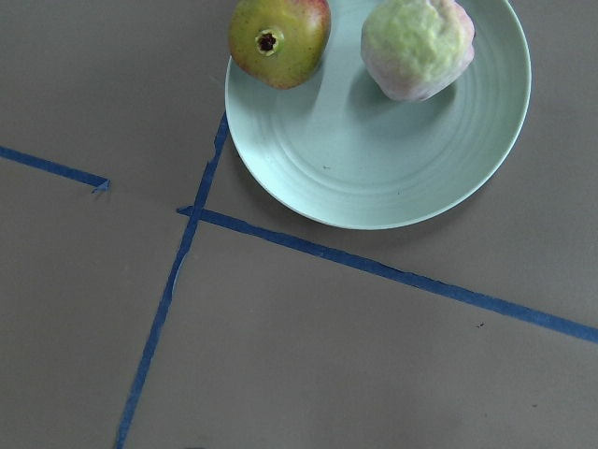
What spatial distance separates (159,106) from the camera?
39.0cm

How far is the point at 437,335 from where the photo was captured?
1.065ft

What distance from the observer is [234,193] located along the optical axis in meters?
0.367

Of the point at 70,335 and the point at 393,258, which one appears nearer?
the point at 393,258

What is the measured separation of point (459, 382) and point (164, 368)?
234 mm

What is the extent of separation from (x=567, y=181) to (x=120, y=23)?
41.1cm

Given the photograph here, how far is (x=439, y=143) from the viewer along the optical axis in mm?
330

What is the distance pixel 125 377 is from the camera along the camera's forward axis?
367mm

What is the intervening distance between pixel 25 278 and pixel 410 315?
13.53 inches

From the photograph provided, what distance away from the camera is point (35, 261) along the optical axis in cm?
39.6

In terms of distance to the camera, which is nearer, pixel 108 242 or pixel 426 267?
pixel 426 267

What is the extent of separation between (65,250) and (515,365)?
38.5 centimetres

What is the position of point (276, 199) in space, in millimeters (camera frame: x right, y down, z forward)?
(-20, -19, 360)

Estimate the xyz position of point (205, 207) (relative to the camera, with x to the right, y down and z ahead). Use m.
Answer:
(-0.082, -0.014, 0.371)

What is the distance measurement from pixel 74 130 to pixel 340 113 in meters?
0.251

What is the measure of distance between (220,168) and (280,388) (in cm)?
18.8

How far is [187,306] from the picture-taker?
364 mm

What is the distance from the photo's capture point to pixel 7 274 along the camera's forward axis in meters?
0.400

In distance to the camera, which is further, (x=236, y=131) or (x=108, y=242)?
(x=108, y=242)

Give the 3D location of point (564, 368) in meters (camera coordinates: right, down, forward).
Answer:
(0.188, 0.103, 0.307)

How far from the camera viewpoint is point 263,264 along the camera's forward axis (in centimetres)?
35.6
